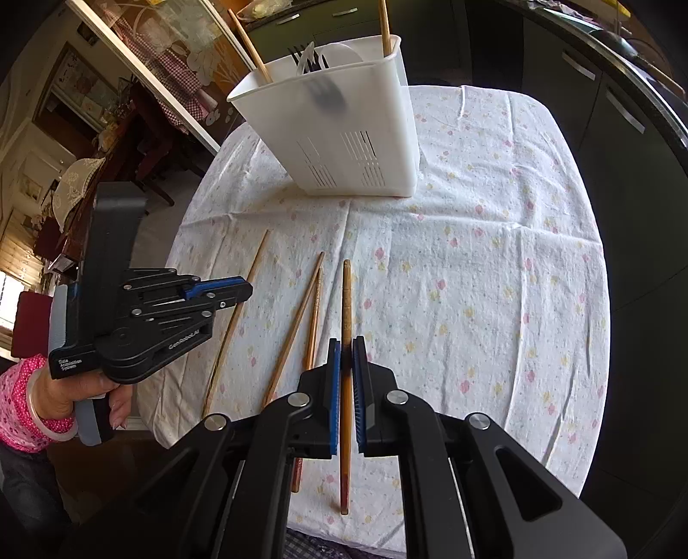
Question: Please compare pixel (x=359, y=125) and pixel (x=157, y=219) and say which is nearer to the camera. Return JSON.
Answer: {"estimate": "pixel (x=359, y=125)"}

Question: What's the straight distance from pixel (x=157, y=219) over to pixel (x=359, y=125) (mm)? Roughly is fine. Return JSON.
Answer: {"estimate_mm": 2362}

Question: Need to know the nearer one: pixel (x=563, y=218) or pixel (x=181, y=248). Return JSON.
Answer: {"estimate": "pixel (x=563, y=218)"}

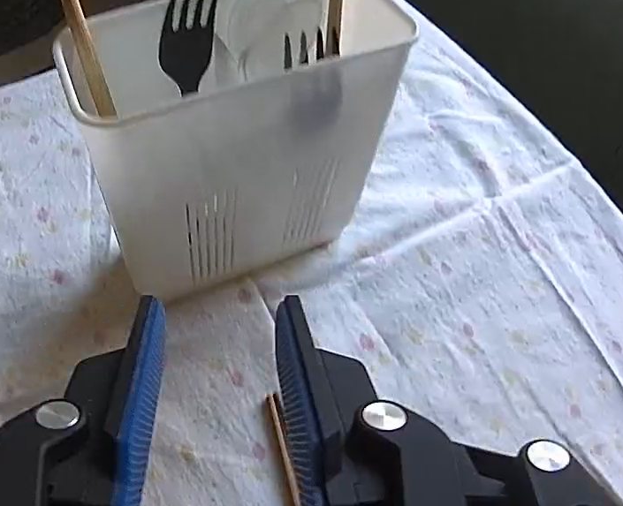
Question: Please compare pixel (x=459, y=121) and pixel (x=588, y=313) and say which is nearer to the camera. Return JSON.
Answer: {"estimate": "pixel (x=588, y=313)"}

Question: What's the straight distance from pixel (x=449, y=278) over to pixel (x=588, y=313) (mm)? Roughly is fine. Return JSON.
Answer: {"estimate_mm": 108}

Question: Need to know the nearer one: pixel (x=427, y=102) or pixel (x=449, y=278). Return JSON.
Answer: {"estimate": "pixel (x=449, y=278)"}

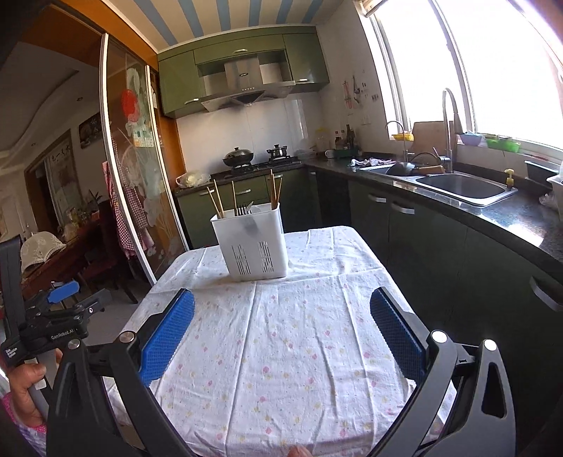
Question: Please compare pixel (x=180, y=113) and pixel (x=123, y=117) and say which is nearer to the camera. Return JSON.
Answer: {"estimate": "pixel (x=123, y=117)"}

Question: What's the straight distance from pixel (x=183, y=150) over to pixel (x=340, y=92) (mm)? Roughly is fine. Return JSON.
Answer: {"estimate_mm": 1866}

Question: Need to know the nearer one: pixel (x=378, y=355) or pixel (x=183, y=150). Return JSON.
Answer: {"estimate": "pixel (x=378, y=355)"}

